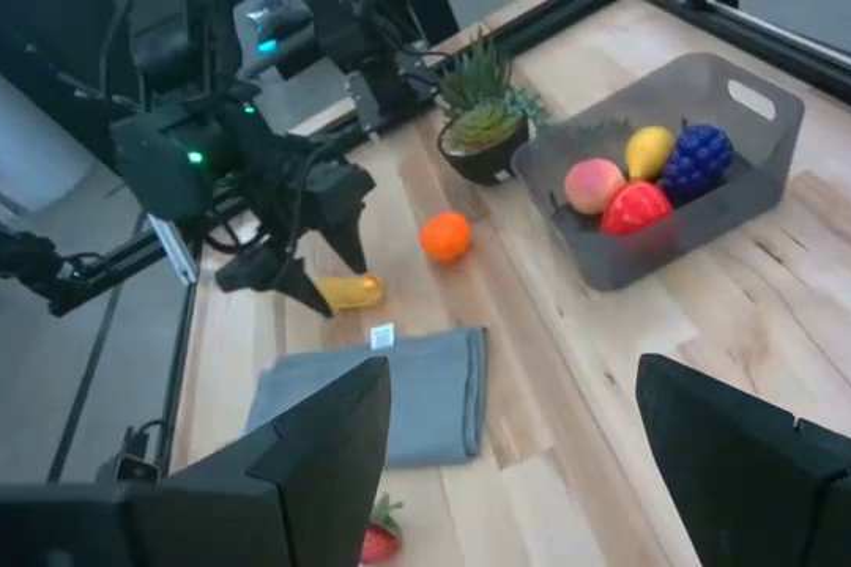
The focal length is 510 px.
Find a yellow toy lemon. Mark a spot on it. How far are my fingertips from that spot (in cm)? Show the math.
Where the fingertips would meet: pixel (517, 374), depth ≈ 10.9 cm
Yellow toy lemon: pixel (651, 142), depth ≈ 45.2 cm
Ahead = object depth - fingertip depth = 45.2 - 10.9 = 34.3 cm
Right of the fingertips ≈ 15.2 cm
Down from the fingertips ≈ -14.6 cm
Straight-line distance = √(ahead² + right² + down²) = √(34.3² + 15.2² + (-14.6)²) = 40.3 cm
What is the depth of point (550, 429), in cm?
37.5
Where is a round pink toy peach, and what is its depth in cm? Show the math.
Pixel: (596, 178)
Edges: (574, 206), (608, 161)
Apparent size = √((608 - 574)² + (206 - 161)²) = 56 px
Physical size ≈ 5.0 cm
Depth = focal length · physical size / apparent size = 510 · 5.0 / 56 = 45.5 cm
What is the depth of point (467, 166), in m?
0.54
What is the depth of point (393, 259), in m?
0.57
